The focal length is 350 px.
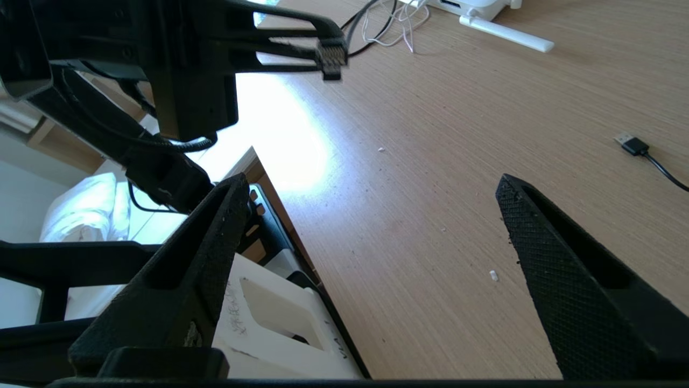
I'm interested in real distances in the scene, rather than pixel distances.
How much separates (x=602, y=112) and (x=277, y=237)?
1.644ft

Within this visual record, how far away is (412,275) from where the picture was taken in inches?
16.64

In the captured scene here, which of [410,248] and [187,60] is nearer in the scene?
[187,60]

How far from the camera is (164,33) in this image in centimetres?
16.6

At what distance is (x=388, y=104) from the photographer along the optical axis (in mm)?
588

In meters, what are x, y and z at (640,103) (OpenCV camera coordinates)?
(0.298, -0.094, 0.355)

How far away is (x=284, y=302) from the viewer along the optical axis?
409mm

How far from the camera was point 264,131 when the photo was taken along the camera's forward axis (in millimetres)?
808

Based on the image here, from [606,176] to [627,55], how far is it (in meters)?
0.152

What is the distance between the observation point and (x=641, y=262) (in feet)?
0.984

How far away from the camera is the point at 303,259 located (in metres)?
0.584

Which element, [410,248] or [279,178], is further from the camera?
[279,178]

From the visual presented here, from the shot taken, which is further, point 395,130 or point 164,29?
point 395,130

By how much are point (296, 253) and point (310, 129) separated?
0.255 m

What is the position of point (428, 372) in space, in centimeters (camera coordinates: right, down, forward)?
(8.3, 18.2, 36.1)

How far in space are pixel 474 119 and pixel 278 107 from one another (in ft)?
1.633

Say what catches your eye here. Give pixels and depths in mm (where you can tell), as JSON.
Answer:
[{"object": "USB plug", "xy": [630, 144], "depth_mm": 336}, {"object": "router", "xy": [473, 7]}]

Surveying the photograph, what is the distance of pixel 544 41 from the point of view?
0.425m
